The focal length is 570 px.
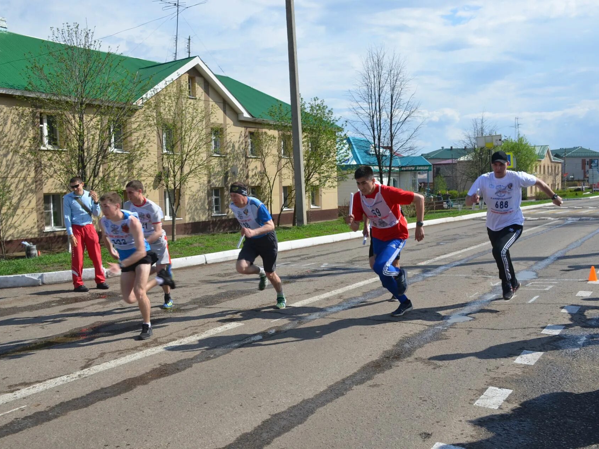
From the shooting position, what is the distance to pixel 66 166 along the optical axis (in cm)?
1962

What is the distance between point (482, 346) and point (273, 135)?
26.3m

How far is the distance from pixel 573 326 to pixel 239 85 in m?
32.7

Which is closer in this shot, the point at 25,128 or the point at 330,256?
the point at 330,256

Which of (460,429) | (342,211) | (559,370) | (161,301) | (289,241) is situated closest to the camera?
(460,429)

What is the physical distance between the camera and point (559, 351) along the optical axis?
5.37 metres

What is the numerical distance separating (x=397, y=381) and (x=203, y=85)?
85.5 ft

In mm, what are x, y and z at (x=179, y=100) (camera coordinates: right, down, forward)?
(-5013, -5178, 23834)

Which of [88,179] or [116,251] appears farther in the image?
[88,179]

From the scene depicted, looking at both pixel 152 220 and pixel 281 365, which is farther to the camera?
pixel 152 220

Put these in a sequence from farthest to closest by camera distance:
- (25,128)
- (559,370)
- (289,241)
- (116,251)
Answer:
1. (25,128)
2. (289,241)
3. (116,251)
4. (559,370)

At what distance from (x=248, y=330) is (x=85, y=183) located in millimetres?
14666

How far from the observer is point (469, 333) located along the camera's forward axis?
243 inches

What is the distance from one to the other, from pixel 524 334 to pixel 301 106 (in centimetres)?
2504

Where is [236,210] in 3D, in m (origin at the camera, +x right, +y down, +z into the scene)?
(-0.83, -0.19, 7.59)

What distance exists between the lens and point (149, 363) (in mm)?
5462

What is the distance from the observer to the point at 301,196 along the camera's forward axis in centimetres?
2274

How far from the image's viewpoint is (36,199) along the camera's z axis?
70.9 ft

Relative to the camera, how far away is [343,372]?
501cm

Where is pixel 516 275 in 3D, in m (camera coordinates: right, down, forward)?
(3.90, 0.92, 10.16)

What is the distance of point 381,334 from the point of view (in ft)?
20.4

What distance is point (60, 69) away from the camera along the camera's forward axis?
18.8 m

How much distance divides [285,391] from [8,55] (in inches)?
902
